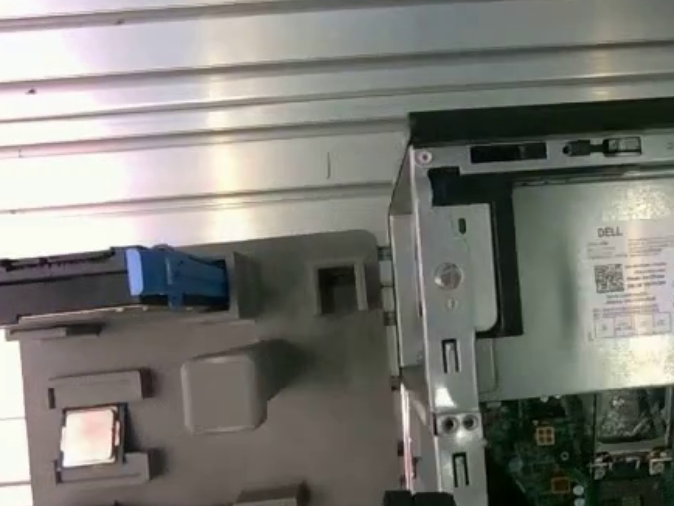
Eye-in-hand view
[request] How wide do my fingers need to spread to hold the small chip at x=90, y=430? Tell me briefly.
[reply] For the small chip at x=90, y=430, the width is 3.4 centimetres.
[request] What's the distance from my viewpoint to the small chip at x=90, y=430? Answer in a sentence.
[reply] The camera depth at the small chip at x=90, y=430 is 35.6 centimetres.
